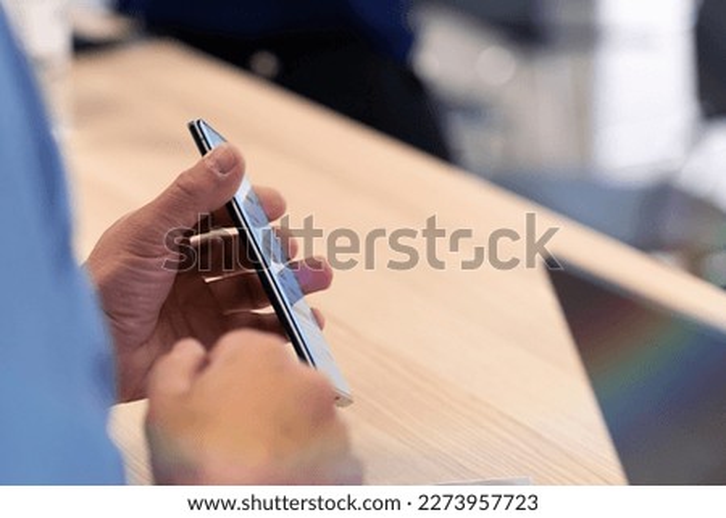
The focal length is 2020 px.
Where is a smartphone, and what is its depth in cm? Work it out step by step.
Position in the image: (276, 275)
Edges: (199, 120), (344, 404)
Span in pixels = √((344 − 199)² + (404 − 120)²) = 319 px
Real span ≈ 15.0 cm
Depth = focal length × real span ÷ span in pixels = 2020 × 15.0 ÷ 319 = 95.0 cm
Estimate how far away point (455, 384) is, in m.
1.057
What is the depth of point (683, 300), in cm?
115.7
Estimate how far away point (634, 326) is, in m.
1.122
